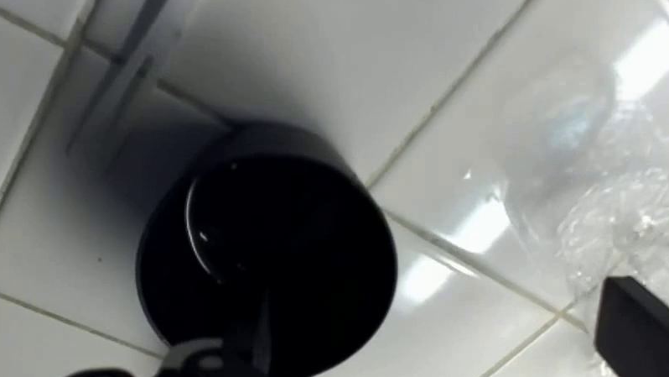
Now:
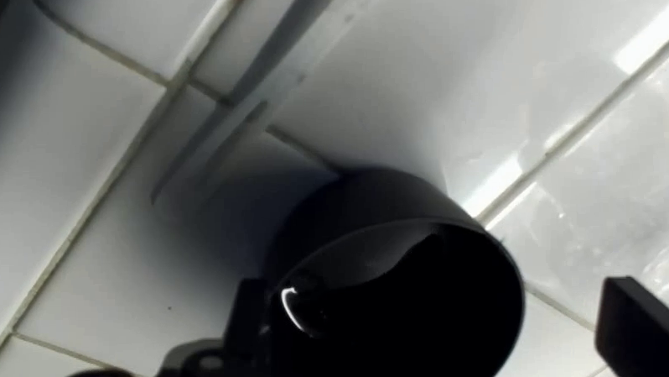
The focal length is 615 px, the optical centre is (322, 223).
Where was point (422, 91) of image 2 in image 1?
[297, 48]
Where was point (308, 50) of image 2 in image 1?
[178, 8]
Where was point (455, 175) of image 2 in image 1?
[345, 128]
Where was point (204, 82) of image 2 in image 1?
[96, 42]
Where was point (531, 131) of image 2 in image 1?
[411, 85]
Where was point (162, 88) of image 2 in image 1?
[60, 49]
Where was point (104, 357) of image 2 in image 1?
[47, 306]
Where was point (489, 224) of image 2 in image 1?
[389, 179]
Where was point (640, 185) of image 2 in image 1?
[535, 140]
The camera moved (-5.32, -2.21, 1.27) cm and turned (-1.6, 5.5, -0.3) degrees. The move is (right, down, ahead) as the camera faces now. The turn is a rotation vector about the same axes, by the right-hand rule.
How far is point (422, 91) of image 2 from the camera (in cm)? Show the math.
In image 1: (297, 48)
Lens distortion: small
With the camera's turn undone = (297, 48) rotated by (1.6, -5.5, 0.3) degrees = (238, 27)
Parallax in x = 238 - 422 = -184 px
Pixels from centre = 238 - 322 = -84 px
Depth = (focal length · move right - pixels from centre · move ahead) / parallax = (615 · (-5.32) - (-84) · 1.27) / (-184) = (-3271.8 - (-106.68)) / (-184) = -3165.12 / (-184) = 17.2 cm
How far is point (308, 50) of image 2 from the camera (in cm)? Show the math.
In image 1: (178, 8)
Lens distortion: small
With the camera's turn undone = (178, 8) rotated by (1.6, -5.5, 0.3) degrees = (113, -19)
Parallax in x = 113 - 308 = -195 px
Pixels from centre = 113 - 322 = -209 px
Depth = (focal length · move right - pixels from centre · move ahead) / parallax = (615 · (-5.32) - (-209) · 1.27) / (-195) = (-3271.8 - (-265.43)) / (-195) = -3006.37 / (-195) = 15.4 cm
